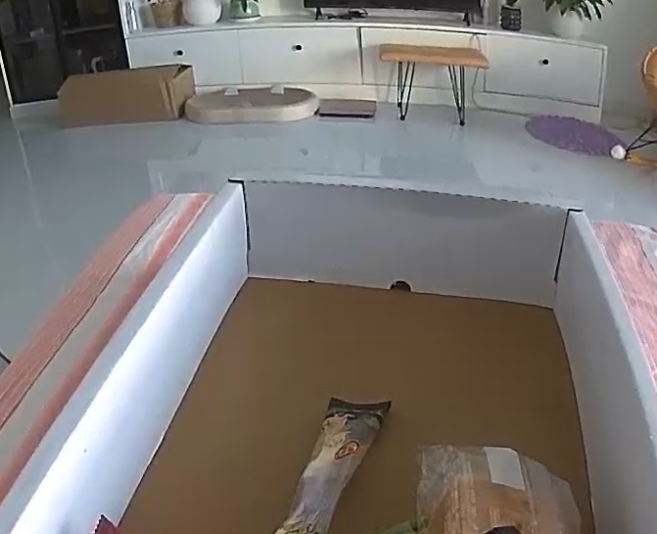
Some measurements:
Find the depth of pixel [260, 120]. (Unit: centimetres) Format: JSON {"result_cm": 252.3}
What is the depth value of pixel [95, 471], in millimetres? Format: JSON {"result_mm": 260}
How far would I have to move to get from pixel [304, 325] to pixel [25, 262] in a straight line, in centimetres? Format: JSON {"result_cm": 152.7}
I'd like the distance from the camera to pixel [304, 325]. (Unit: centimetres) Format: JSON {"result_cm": 45.4}
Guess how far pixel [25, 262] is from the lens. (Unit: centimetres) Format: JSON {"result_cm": 168.4}
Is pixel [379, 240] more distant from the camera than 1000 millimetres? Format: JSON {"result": false}
